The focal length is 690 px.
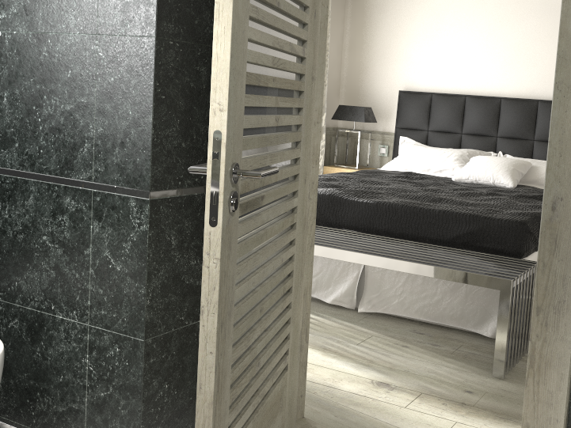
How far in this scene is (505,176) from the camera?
239 inches

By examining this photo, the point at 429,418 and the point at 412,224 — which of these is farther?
the point at 412,224

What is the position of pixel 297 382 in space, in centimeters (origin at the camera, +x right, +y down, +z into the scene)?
(6, 74, 314)

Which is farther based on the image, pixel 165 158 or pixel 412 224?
pixel 412 224

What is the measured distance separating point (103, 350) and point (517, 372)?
88.6 inches

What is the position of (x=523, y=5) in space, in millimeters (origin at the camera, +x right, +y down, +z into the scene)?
(2449, -2169, 6788)

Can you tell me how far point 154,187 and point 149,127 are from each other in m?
0.22

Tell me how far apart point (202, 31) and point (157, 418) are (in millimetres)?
1487

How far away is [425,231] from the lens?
457cm

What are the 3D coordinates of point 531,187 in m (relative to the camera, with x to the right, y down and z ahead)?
(2.23, -0.23, 6.05)

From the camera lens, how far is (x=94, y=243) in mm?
2793

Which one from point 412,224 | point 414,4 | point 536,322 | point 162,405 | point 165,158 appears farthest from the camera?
point 414,4

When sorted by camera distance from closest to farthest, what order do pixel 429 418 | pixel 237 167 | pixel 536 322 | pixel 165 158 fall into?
pixel 237 167 → pixel 536 322 → pixel 165 158 → pixel 429 418

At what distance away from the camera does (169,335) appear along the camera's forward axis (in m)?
2.80

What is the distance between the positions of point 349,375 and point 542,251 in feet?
5.87

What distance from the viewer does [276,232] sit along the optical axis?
2.55m

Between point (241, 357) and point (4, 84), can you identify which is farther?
point (4, 84)

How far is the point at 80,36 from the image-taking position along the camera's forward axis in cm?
273

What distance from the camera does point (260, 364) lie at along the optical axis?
2.52 m

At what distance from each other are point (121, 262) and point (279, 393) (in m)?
0.80

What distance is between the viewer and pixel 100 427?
2.88 meters

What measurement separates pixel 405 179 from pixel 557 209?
410 centimetres

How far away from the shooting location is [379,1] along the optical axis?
25.4ft
